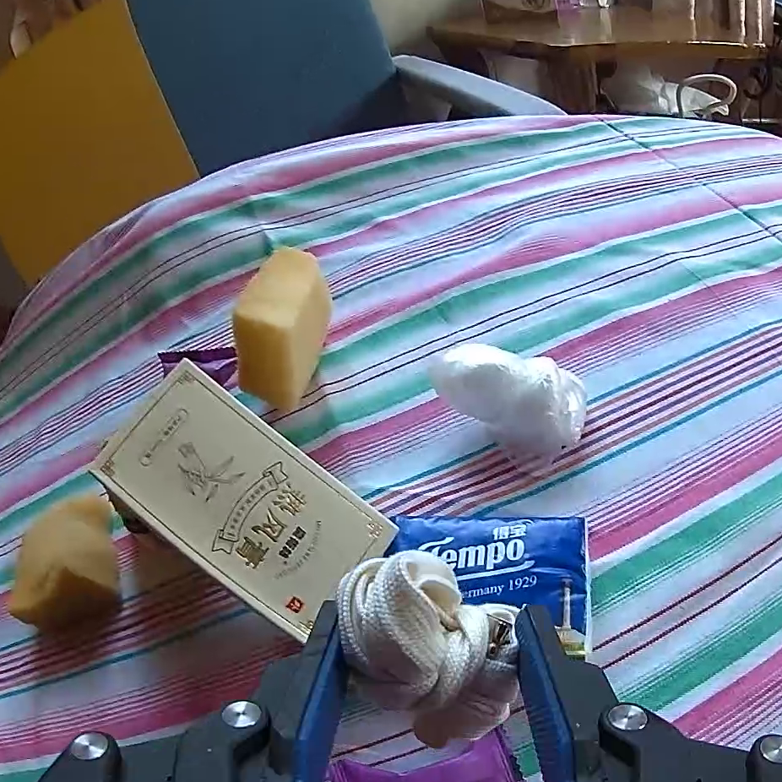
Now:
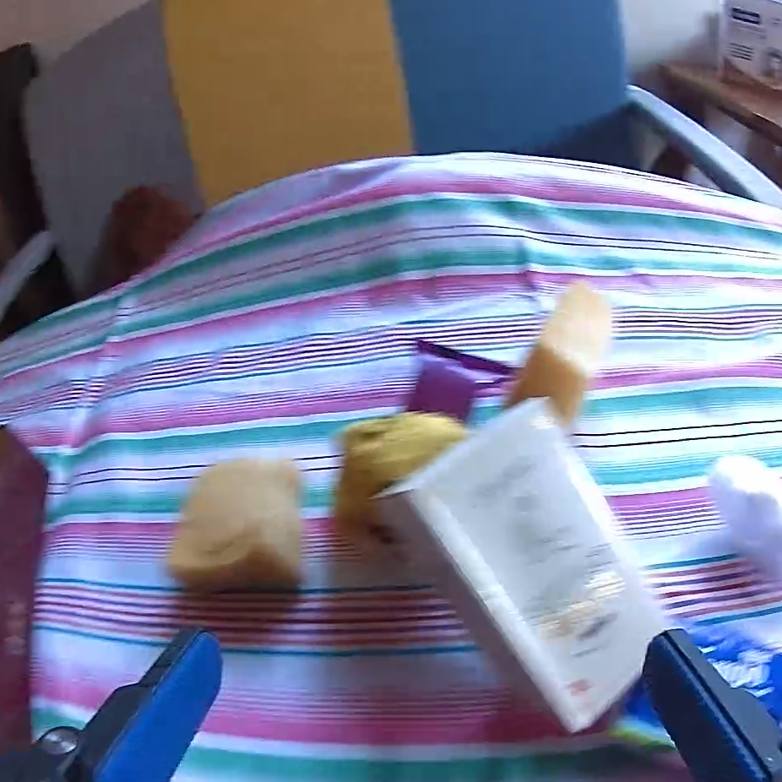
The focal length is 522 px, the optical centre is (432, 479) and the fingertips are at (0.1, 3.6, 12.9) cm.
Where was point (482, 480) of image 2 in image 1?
[144, 444]
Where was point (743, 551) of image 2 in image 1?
[497, 436]
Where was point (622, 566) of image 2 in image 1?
[300, 480]
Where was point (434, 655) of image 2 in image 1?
[228, 622]
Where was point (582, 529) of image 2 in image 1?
[247, 457]
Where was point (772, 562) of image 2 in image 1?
[526, 438]
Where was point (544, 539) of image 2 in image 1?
[207, 476]
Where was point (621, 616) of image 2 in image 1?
[317, 527]
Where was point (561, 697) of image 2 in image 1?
[279, 621]
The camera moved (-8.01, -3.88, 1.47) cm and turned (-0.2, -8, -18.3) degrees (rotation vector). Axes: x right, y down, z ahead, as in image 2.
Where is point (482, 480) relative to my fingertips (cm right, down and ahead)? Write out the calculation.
In image 1: (144, 444)
Lens distortion: too large to triangulate
Depth by eye: about 15.3 cm
Right of the camera = (x - centre x) * depth / focal length = (482 - 432) * 15.3 / 522 = 1.5 cm
Down from the camera = (y - centre y) * depth / focal length = (480 - 479) * 15.3 / 522 = 0.0 cm
From the fingertips = (right, down, depth) - fingertips = (1.5, 0.0, 15.3) - (0.1, 3.6, 12.9) = (1.4, -3.6, 2.4) cm
Would the fingertips close on that exact spot? no
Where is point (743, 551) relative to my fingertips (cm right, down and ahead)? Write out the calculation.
In image 1: (497, 436)
Lens distortion: too large to triangulate
Depth by eye: about 21.2 cm
Right of the camera: about 14.6 cm
Down from the camera: about 3.4 cm
From the fingertips = (right, down, depth) - fingertips = (14.6, 3.4, 21.2) - (0.1, 3.6, 12.9) = (14.5, -0.2, 8.3) cm
Would the fingertips close on that exact spot? no
